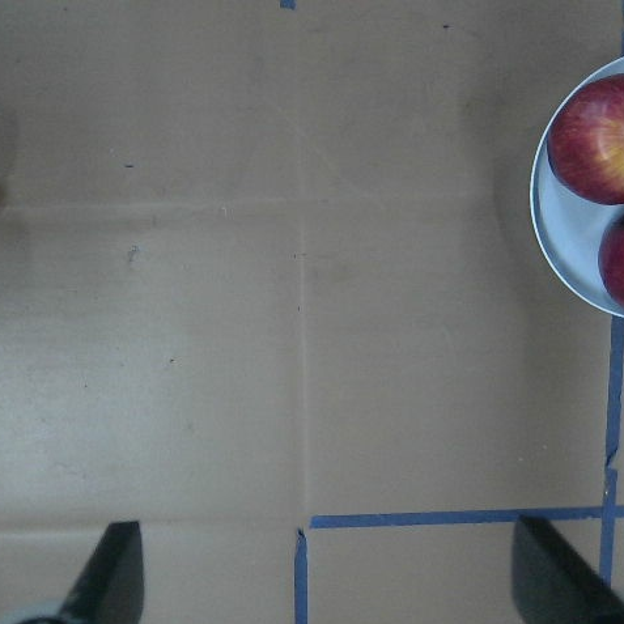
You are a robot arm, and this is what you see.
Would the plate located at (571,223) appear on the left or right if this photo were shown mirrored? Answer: left
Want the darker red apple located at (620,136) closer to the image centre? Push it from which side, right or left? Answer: right
